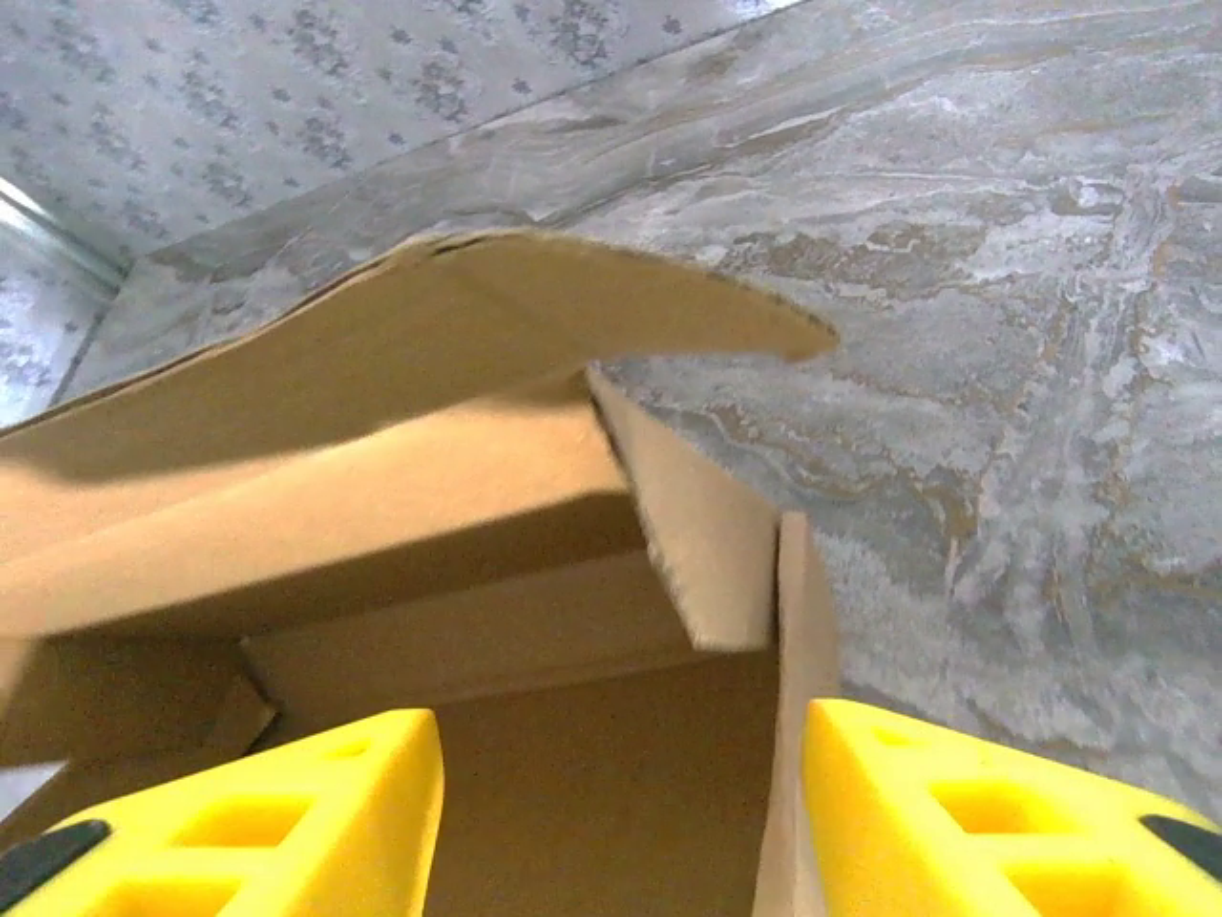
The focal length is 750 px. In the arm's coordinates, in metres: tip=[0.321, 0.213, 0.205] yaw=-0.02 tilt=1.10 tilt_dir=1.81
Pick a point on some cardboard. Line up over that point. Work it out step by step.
Cardboard: at (375, 505)
Where the gripper would land: (894, 865)
Error right in the picture ≈ -0.087 m
Error up in the picture ≈ 0.075 m
Picture right, in the arm's axes = (cos(yaw), sin(yaw)) = (cos(-0.02), sin(-0.02)) = (1.000, -0.020)
Picture up, in the arm's axes = (-sin(yaw), cos(yaw)) = (0.020, 1.000)
Move = error right × picture right + error up × picture up = -0.087 × (1.000, -0.020) + 0.075 × (0.020, 1.000) = (-0.085, 0.077) m
Goal = tip + move = (0.321, 0.213) + (-0.085, 0.077) = (0.236, 0.290) m
Length of the move = √((-0.085)² + 0.077²) = 0.115 m
Already lined up (within 0.02 m)? 0.115 ≥ 0.02, so no
